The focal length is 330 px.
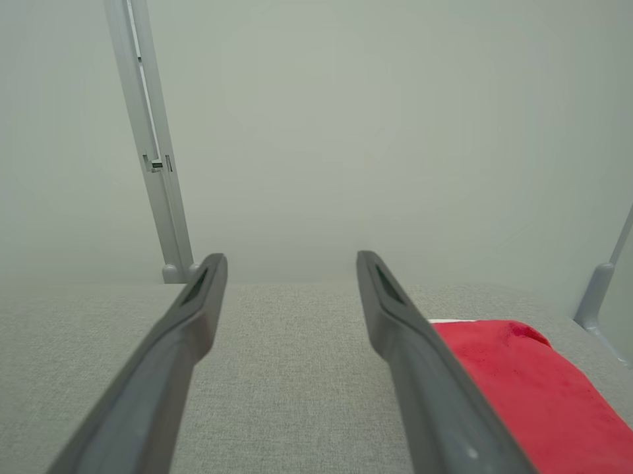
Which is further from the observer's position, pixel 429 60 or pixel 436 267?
pixel 436 267

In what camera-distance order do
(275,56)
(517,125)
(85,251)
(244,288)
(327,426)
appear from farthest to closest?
1. (85,251)
2. (517,125)
3. (275,56)
4. (244,288)
5. (327,426)

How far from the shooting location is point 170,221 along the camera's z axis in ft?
2.35

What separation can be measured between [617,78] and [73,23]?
3.296ft

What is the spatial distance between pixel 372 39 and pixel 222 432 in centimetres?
63.1

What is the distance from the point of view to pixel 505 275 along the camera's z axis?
0.79 m

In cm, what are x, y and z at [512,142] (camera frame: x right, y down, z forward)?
(37.6, -18.3, 66.7)

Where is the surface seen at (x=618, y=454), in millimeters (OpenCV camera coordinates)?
(199, 144, 225)

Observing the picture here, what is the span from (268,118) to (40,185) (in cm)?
55.0

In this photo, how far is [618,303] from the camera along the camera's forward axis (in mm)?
820

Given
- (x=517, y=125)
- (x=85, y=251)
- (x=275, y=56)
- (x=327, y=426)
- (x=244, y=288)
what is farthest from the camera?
(x=85, y=251)

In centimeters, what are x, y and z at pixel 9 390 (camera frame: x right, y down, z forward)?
(-29.1, 14.7, 27.0)

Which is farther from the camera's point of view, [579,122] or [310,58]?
[579,122]

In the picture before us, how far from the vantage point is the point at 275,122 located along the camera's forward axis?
0.64m

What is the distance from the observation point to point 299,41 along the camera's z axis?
0.58 metres

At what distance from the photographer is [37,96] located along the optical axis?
1.943 feet

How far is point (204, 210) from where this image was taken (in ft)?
2.32

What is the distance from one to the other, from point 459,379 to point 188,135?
26.79 inches

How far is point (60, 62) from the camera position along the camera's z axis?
570 millimetres

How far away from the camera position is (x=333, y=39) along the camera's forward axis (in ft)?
1.91

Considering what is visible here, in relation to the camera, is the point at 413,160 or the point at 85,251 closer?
the point at 413,160

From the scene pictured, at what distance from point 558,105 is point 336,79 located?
16.25 inches

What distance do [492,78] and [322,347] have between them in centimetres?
58.0
